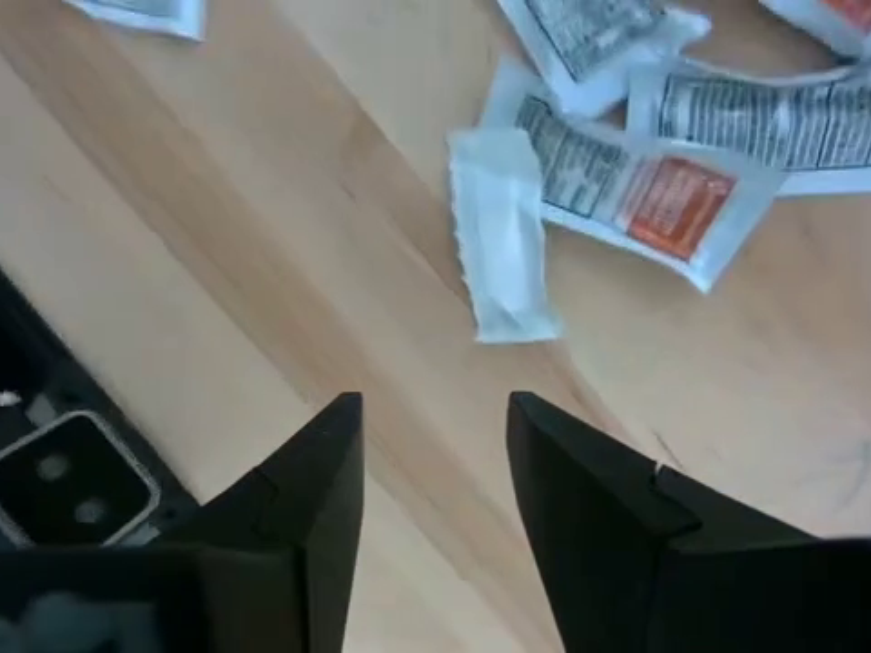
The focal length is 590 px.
the folded white packet @ column 507, row 258 span across: 2 cm
longest side of the folded white packet @ column 507, row 258: 6 cm
true distance the folded white packet @ column 507, row 258 to the red-printed packet @ column 641, row 184: 4 cm
distance camera to the red-printed packet @ column 641, row 184: 13 cm
